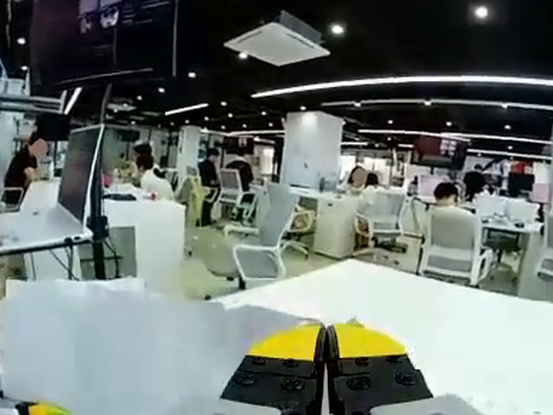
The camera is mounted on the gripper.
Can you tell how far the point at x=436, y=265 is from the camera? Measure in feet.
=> ~6.9 ft
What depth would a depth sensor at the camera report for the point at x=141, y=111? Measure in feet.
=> ~15.6 ft
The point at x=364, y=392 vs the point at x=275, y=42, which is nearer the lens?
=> the point at x=364, y=392
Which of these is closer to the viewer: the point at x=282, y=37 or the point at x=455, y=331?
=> the point at x=455, y=331
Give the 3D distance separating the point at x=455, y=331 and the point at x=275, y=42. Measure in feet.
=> ~10.7 ft
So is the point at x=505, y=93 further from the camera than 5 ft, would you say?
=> yes
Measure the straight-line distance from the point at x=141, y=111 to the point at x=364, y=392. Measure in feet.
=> ~18.2 ft
